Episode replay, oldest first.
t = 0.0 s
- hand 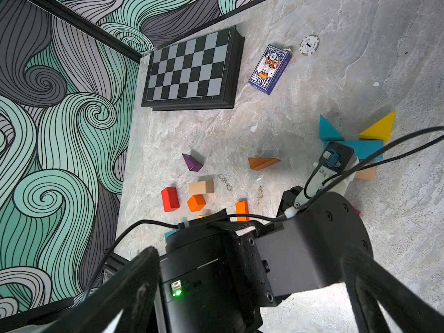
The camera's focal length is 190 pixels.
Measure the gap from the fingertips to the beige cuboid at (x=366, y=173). approx. 295 millimetres
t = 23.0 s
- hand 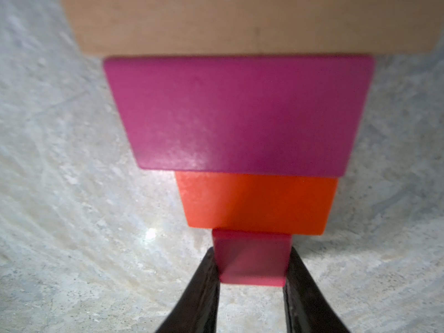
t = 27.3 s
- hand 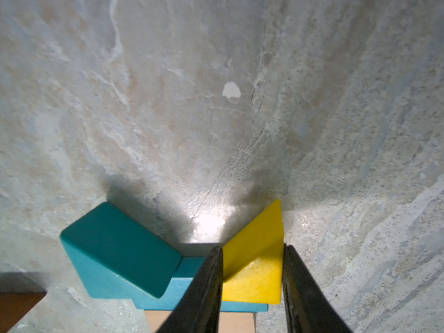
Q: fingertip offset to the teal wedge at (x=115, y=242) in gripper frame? left by 69 millimetres; up by 11 millimetres; forward by 7 millimetres
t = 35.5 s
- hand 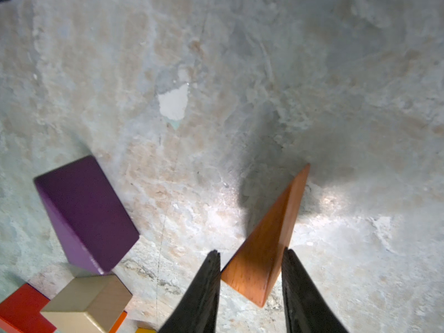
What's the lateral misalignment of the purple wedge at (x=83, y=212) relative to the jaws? left by 93 millimetres
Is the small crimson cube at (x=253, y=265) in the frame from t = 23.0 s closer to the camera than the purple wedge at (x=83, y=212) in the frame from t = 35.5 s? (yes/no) yes
